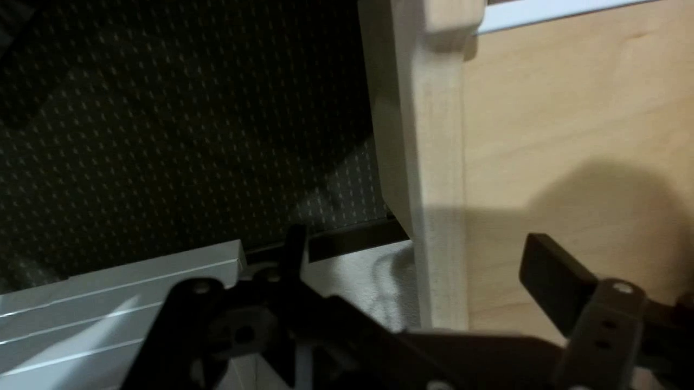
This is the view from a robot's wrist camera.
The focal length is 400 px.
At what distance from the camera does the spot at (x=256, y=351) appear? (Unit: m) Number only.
0.116

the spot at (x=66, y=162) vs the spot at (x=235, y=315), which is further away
spot at (x=66, y=162)

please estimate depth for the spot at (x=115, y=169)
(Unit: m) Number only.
0.829

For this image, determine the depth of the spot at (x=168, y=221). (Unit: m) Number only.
0.897

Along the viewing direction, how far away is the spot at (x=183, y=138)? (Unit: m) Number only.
0.831

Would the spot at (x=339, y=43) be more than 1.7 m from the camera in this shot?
no

